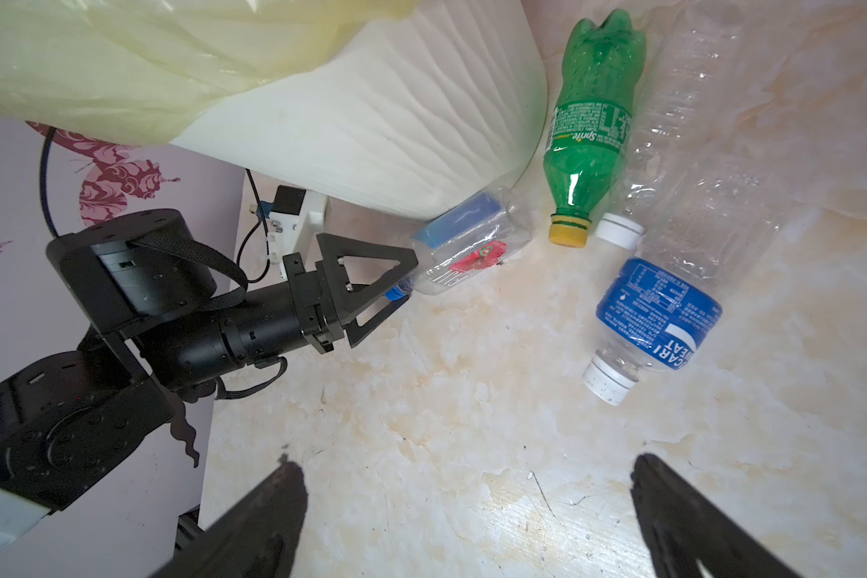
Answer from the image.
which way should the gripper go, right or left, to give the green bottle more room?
left
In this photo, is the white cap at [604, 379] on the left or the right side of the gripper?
right
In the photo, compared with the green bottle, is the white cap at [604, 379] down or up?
down
